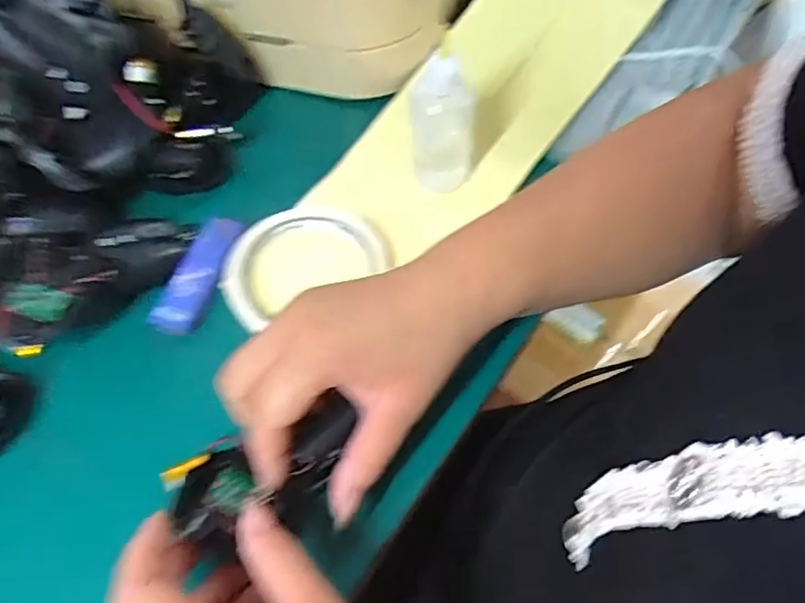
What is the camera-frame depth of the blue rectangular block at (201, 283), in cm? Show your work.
Opposite edges: (228, 218), (167, 333)
True span across the view ≈ 7.9 cm
Apparent span = √((228 - 167)² + (333 - 218)²) = 130 px
Focal length ≈ 590 px
Distance = focal length · true span / apparent span = 590 · 7.9 / 130 = 35.9 cm
